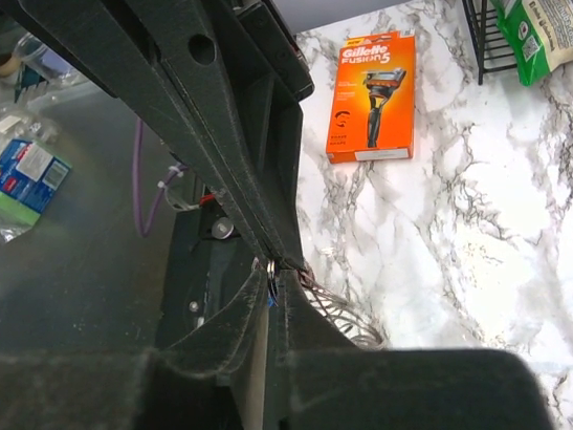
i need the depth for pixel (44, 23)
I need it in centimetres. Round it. 12 cm
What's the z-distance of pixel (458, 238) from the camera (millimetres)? 413 mm
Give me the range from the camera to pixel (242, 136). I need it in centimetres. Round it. 14 cm
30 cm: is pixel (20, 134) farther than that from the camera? yep
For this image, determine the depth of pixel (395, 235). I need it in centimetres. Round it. 44 cm
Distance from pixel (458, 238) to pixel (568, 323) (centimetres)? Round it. 12 cm
